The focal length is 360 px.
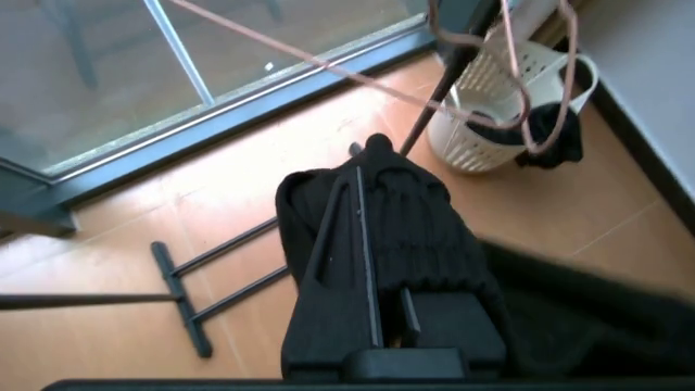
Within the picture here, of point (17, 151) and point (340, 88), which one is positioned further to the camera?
point (340, 88)

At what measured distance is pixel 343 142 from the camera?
4.372ft

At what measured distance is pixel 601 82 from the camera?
56.59 inches

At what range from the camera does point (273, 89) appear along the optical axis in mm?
1319

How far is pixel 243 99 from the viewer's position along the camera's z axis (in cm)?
129.3

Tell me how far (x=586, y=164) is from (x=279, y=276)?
126.7 cm

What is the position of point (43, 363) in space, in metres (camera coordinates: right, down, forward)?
(-0.907, 0.506, 1.068)

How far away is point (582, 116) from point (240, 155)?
4.624ft

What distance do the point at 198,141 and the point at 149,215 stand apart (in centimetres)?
30.3

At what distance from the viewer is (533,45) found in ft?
3.70

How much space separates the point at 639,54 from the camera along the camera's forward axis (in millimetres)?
1277

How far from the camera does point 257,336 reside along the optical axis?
112.6cm

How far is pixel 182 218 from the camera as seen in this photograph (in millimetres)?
1212

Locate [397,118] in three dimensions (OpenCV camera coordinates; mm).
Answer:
(212, -303, 1381)

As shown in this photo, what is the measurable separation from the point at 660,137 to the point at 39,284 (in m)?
2.23

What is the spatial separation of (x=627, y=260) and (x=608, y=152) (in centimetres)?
43.9

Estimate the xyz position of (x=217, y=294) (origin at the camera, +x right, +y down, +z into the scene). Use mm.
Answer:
(-410, 320, 1152)

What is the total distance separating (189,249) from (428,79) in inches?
44.04

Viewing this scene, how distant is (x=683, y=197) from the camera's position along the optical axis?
131.0cm
